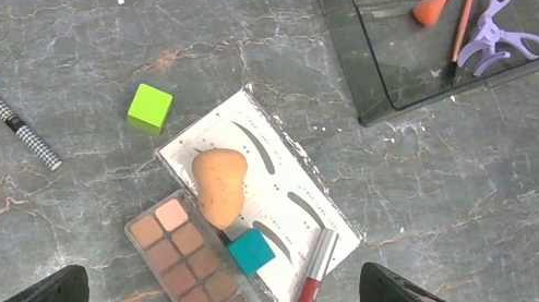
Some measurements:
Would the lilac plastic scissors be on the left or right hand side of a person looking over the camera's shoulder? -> right
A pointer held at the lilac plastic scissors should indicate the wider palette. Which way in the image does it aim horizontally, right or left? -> left
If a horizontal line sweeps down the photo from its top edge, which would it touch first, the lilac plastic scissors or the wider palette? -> the lilac plastic scissors
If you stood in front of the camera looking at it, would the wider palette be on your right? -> yes
